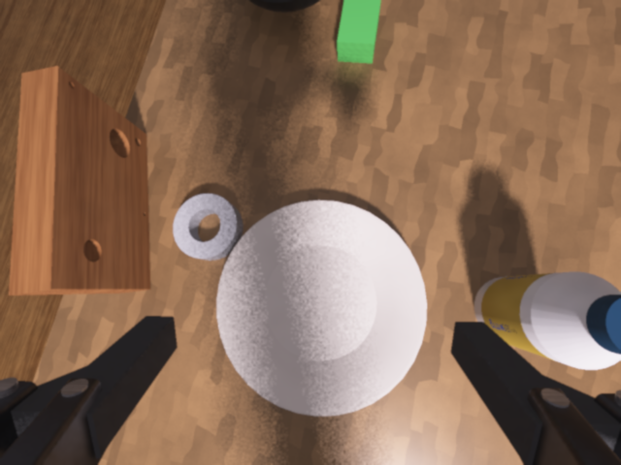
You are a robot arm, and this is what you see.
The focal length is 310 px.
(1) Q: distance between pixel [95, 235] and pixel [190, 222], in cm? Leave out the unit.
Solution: 7.8
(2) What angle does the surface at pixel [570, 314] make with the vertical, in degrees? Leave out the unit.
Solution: 32
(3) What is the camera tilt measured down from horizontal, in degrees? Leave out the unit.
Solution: 78
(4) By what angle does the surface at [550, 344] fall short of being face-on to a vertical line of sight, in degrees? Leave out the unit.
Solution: 59
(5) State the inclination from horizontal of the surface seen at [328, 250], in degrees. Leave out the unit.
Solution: 2
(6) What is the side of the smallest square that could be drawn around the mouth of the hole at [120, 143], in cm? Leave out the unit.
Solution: 2.7
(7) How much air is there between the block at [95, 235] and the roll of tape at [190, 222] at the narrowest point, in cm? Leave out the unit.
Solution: 3.6
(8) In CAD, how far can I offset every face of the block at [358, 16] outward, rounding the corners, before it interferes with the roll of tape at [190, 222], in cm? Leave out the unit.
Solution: 18.9
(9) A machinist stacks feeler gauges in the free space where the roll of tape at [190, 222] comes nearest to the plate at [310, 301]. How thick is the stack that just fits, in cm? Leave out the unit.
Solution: 0.6
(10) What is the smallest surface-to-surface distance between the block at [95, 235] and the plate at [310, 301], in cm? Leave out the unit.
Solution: 7.8
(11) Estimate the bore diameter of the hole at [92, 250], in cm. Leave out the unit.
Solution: 1.8
